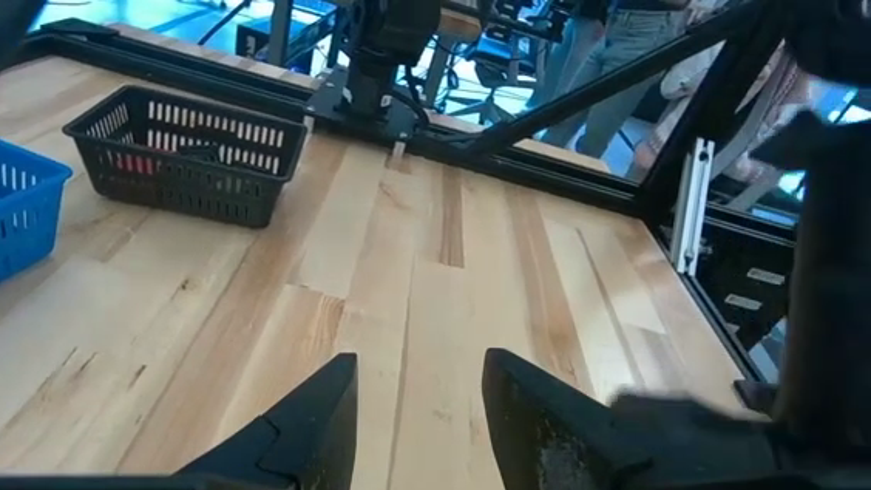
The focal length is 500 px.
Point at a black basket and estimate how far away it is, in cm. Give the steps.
Location: (193, 178)
Endpoints: (65, 129), (289, 179)
Size in the image = sqrt((289 - 65)^2 + (179 - 129)^2) = 230 px
Actual size ≈ 15.2 cm
Distance = focal length * actual size / size in the image = 500 * 15.2 / 230 = 33.0 cm
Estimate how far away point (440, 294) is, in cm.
38.0
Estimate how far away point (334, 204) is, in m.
0.448
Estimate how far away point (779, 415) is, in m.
0.197
